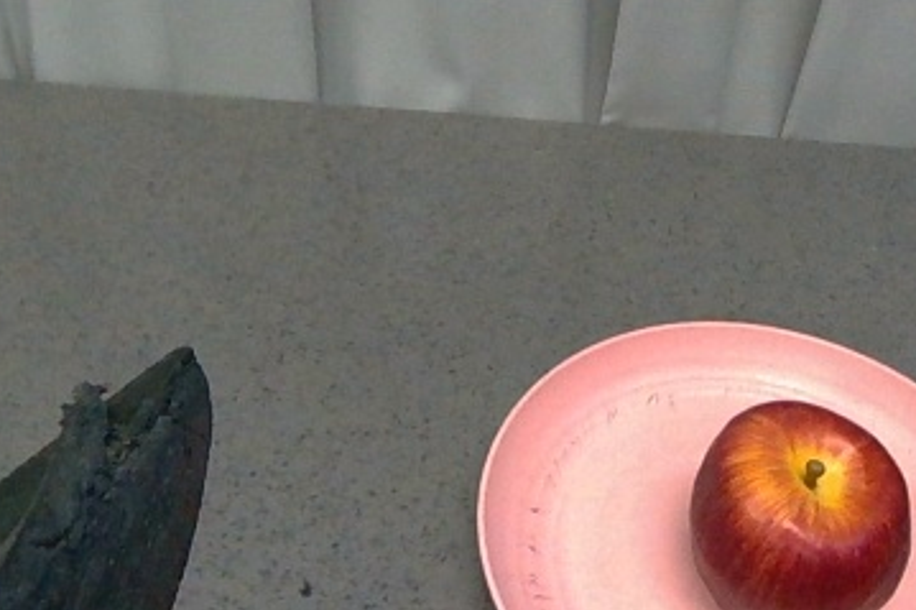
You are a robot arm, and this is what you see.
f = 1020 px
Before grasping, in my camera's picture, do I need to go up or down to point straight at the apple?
Should be down.
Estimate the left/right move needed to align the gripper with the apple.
Just about 0.083 meters to the right.
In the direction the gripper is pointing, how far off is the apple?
Looks like 0.170 meters.
